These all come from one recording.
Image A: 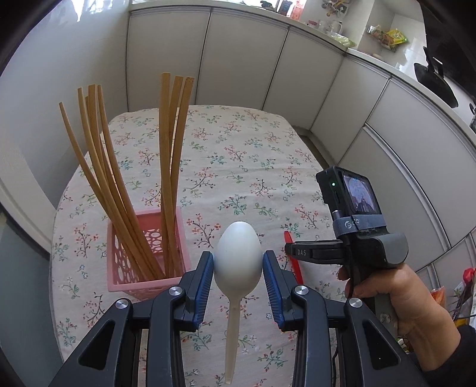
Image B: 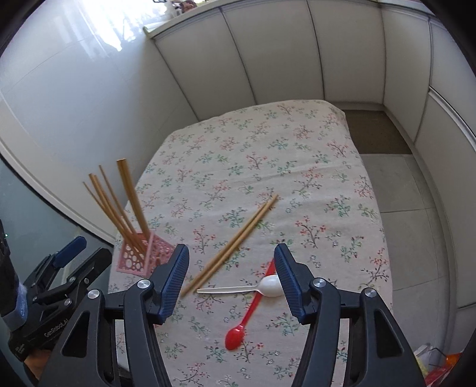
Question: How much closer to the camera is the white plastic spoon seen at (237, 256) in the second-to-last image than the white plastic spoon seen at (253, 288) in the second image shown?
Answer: 15.6 cm

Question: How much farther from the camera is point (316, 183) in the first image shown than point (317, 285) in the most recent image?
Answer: 34.4 cm

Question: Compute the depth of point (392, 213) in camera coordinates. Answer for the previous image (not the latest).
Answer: ~61.5 cm

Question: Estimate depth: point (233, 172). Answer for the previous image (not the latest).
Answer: ~37.4 cm

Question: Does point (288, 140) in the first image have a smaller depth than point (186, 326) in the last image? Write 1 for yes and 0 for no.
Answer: 0

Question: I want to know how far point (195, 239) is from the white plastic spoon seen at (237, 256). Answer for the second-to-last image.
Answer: ~16.6 cm

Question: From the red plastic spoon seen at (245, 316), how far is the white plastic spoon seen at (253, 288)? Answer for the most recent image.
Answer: ~4.8 cm

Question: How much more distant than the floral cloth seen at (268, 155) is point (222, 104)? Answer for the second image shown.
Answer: ~56.3 cm

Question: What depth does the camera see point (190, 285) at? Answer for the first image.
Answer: ~8.2 cm

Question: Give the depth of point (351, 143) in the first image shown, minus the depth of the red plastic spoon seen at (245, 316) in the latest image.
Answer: 57.5 cm

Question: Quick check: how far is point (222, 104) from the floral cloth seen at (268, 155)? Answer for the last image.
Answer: ~74.9 cm

